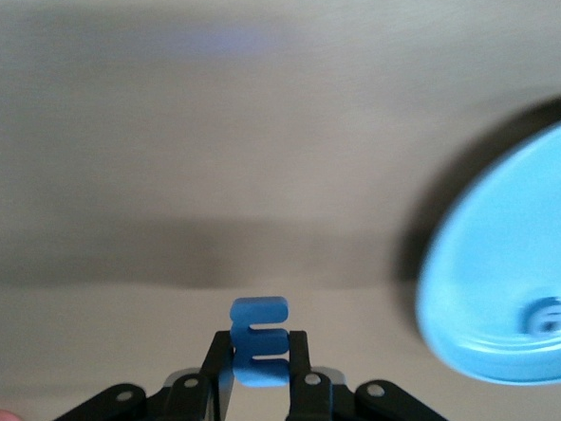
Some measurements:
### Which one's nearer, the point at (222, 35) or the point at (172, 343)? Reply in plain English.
The point at (222, 35) is nearer.

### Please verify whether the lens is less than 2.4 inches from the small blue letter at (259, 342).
no

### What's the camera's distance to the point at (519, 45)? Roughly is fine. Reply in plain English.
Maybe 7 inches.

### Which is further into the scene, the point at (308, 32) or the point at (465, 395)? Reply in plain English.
Probably the point at (465, 395).

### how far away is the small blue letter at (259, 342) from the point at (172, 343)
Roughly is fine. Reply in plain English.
Straight line: 5 inches.

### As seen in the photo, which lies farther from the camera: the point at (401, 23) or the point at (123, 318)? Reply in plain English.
The point at (123, 318) is the more distant one.

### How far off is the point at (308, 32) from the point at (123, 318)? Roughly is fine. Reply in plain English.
About 8 inches apart.

